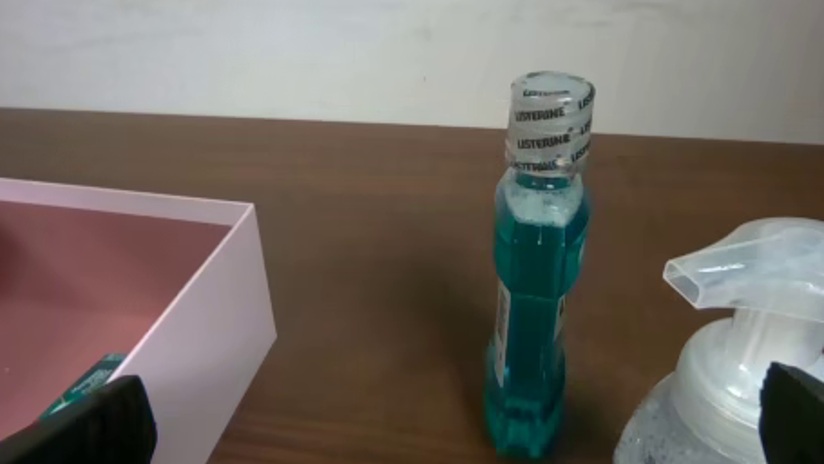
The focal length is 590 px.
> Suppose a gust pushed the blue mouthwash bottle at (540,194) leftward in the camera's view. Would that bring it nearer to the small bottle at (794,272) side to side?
no
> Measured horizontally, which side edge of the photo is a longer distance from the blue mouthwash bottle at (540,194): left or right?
left
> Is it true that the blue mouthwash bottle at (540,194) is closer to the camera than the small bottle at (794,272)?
no
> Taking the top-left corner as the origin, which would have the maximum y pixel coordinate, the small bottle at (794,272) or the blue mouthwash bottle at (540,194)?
the small bottle
